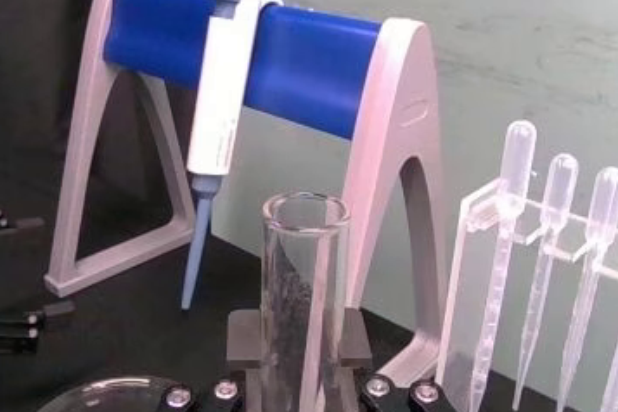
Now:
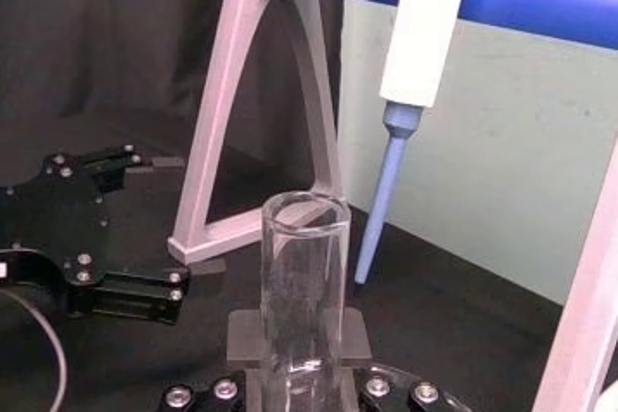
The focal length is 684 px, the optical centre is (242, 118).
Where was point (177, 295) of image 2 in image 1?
[34, 333]
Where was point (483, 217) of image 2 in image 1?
hidden
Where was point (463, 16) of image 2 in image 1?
[247, 105]
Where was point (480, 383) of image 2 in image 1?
hidden
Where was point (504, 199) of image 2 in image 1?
hidden
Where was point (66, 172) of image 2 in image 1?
out of view
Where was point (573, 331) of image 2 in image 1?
hidden
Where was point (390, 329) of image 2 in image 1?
[225, 338]
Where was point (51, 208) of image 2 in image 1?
out of view
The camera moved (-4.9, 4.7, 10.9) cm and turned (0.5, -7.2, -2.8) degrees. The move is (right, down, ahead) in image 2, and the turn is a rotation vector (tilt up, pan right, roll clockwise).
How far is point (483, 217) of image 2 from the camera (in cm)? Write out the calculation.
Match in image 1: hidden, so can't triangulate
Estimated depth ≈ 87.1 cm
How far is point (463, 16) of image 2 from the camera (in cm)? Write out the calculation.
Match in image 1: (247, 105)
Lens distortion: small
With the camera's turn undone = (247, 105) rotated by (-0.5, 7.2, 2.8) degrees = (334, 113)
Disparity in x = 334 - 463 = -129 px
Pixels from centre = 334 - 242 = 92 px
Depth = (focal length * move right - pixels from centre * move ahead) / disparity = (684 * (-4.9) - 92 * 10.9) / (-129) = (-3351.6 - 1002.8) / (-129) = -4354.4 / (-129) = 33.8 cm
